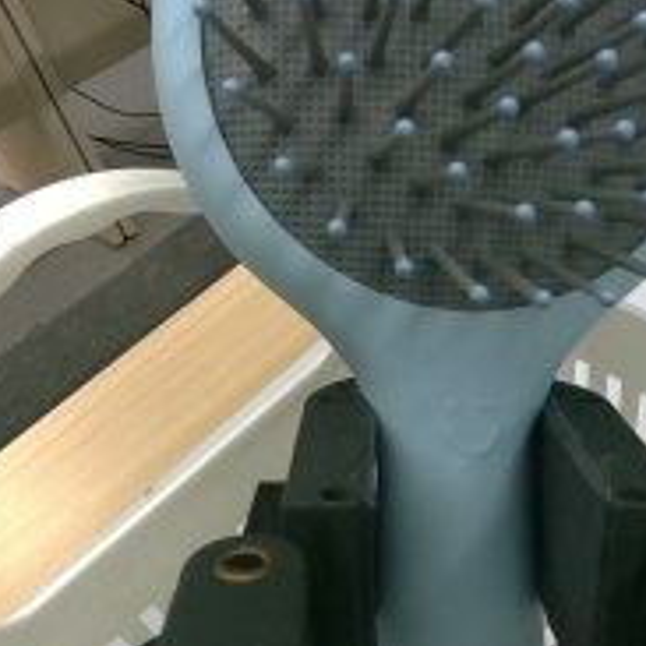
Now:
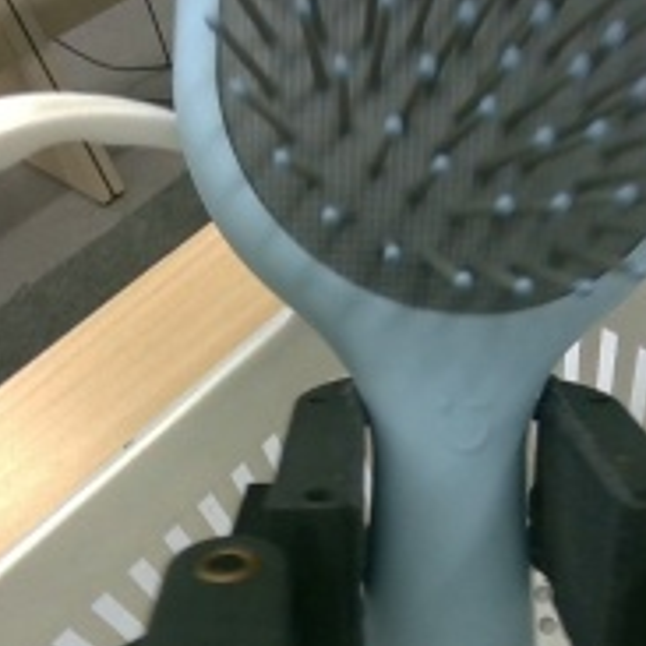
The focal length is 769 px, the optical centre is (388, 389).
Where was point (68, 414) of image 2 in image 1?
[90, 460]
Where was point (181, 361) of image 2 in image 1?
[200, 409]
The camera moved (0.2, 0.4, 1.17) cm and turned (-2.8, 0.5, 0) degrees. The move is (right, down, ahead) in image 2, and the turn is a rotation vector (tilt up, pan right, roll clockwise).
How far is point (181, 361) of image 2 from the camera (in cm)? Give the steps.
Same point in image 1: (200, 409)
Lens distortion: small
Corrected for the turn = (200, 409) rotated by (2.8, -0.5, 0) degrees = (193, 371)
Disparity in x = 193 - 181 = 12 px
Pixels from centre = 193 - 388 = -195 px
Depth = (focal length × move right - pixels from centre × move ahead) / disparity = (769 × 0.2 - (-195) × 1.17) / 12 = (153.8 - (-228.15)) / 12 = 381.95 / 12 = 31.8 cm
